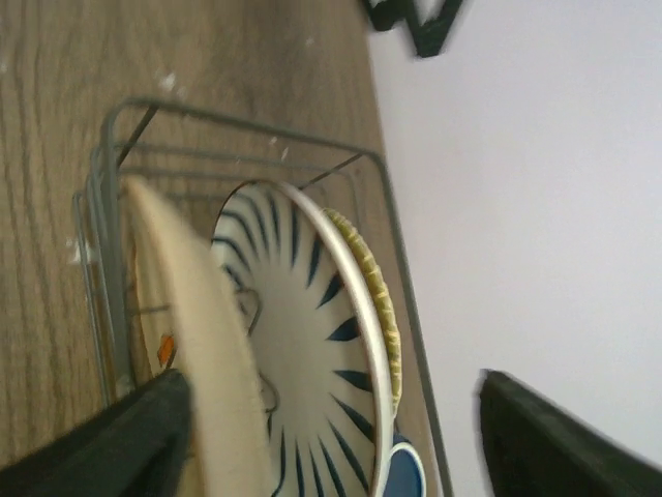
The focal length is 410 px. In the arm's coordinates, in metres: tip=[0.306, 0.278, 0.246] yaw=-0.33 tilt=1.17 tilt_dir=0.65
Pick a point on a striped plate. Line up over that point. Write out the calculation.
Striped plate: at (316, 331)
Where the gripper would land: (10, 412)
Offset right in the image ≈ 0.075 m
Offset up in the image ≈ 0.038 m
Image right, in the arm's axes = (cos(yaw), sin(yaw)) = (cos(-0.33), sin(-0.33)) = (0.946, -0.324)
Image up, in the arm's axes = (-sin(yaw), cos(yaw)) = (0.324, 0.946)
Move = offset right × image right + offset up × image up = 0.075 × (0.946, -0.324) + 0.038 × (0.324, 0.946) = (0.083, 0.012) m
Goal = tip + move = (0.306, 0.278) + (0.083, 0.012) = (0.389, 0.290) m
Distance to move = √(0.083² + 0.012²) = 0.084 m
Lined up before the move (within 0.02 m)? 0.084 ≥ 0.02, so no
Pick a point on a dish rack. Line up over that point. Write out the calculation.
Dish rack: at (197, 173)
Where the gripper would land: (10, 412)
Offset right in the image ≈ 0.076 m
Offset up in the image ≈ 0.192 m
Image right, in the arm's axes = (cos(yaw), sin(yaw)) = (cos(-0.33), sin(-0.33)) = (0.946, -0.324)
Image up, in the arm's axes = (-sin(yaw), cos(yaw)) = (0.324, 0.946)
Move = offset right × image right + offset up × image up = 0.076 × (0.946, -0.324) + 0.192 × (0.324, 0.946) = (0.134, 0.157) m
Goal = tip + move = (0.306, 0.278) + (0.134, 0.157) = (0.440, 0.435) m
Distance to move = √(0.134² + 0.157²) = 0.206 m
Lined up before the move (within 0.02 m)? 0.206 ≥ 0.02, so no
